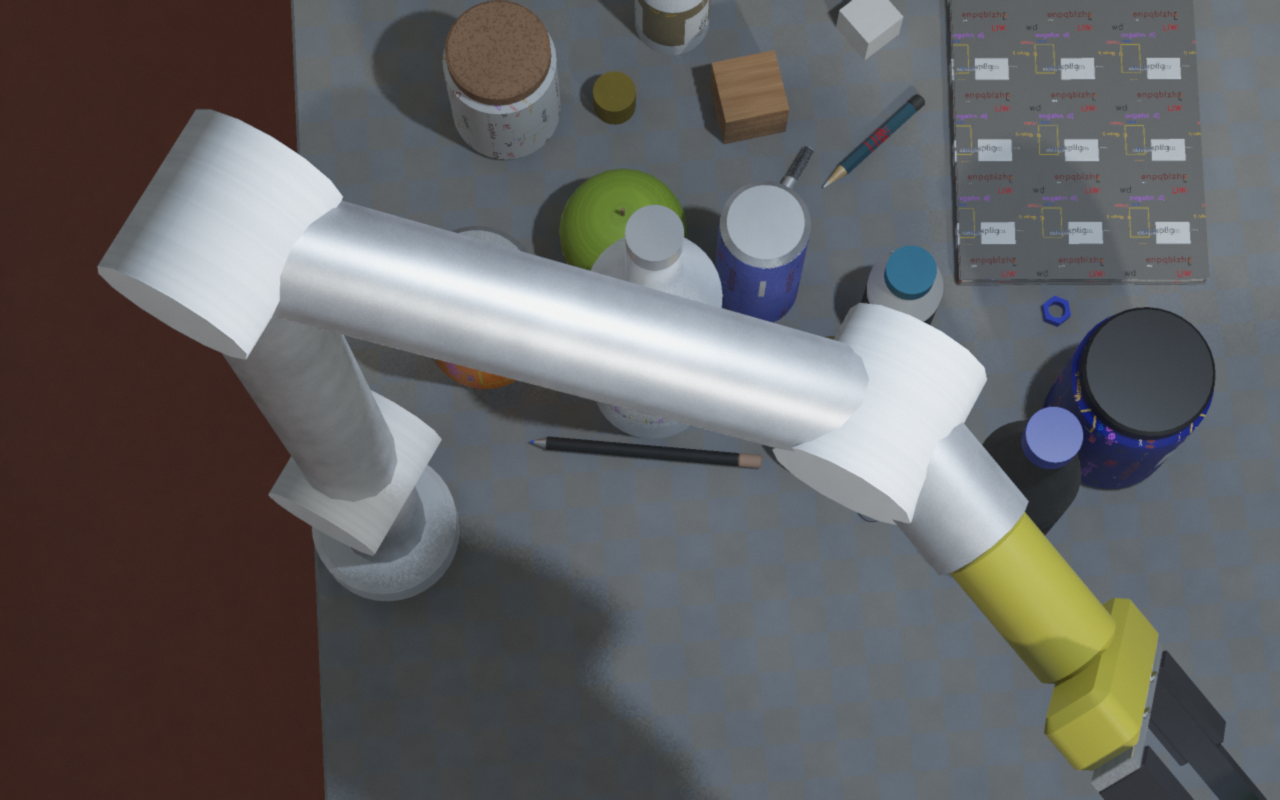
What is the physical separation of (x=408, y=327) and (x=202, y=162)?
0.338ft

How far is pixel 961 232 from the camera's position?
5.155ft

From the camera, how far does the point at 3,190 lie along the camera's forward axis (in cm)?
247.6

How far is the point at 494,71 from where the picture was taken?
4.910 feet

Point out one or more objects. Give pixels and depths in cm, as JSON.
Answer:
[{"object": "block", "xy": [749, 97], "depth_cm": 156.4}, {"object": "nut", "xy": [1059, 303], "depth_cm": 156.8}]

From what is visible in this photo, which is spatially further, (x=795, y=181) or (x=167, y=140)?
(x=167, y=140)

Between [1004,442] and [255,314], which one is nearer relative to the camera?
[255,314]

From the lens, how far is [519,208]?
5.214ft

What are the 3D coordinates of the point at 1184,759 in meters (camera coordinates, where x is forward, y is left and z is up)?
(1.141, -0.249, -0.164)

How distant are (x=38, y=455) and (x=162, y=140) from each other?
0.338 meters

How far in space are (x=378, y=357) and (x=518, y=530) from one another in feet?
0.465

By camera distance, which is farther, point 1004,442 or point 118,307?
point 118,307

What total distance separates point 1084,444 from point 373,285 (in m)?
0.626

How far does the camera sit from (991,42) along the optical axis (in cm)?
160.2

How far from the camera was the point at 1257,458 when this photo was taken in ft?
5.084

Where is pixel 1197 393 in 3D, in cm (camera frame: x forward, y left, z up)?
(141.7, -31.6, 0.4)

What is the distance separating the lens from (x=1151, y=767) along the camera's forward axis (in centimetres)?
105.2

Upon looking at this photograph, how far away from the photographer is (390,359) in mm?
1566
